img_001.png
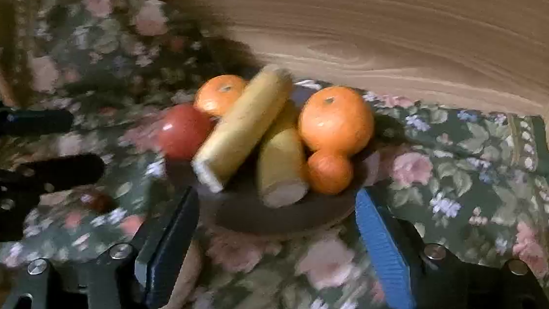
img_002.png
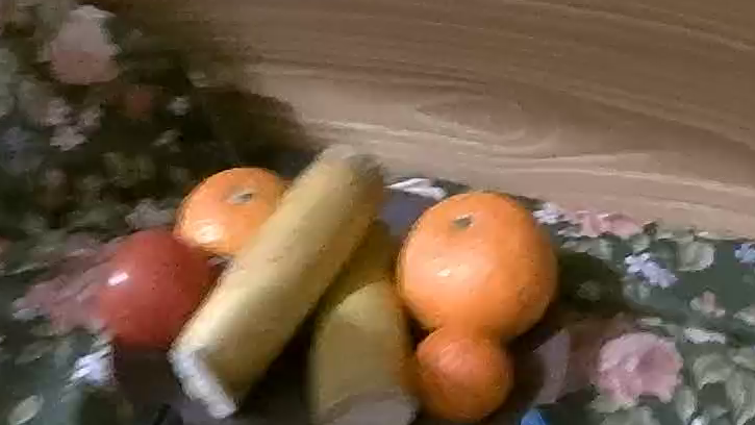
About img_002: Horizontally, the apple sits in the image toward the left.
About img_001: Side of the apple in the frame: left.
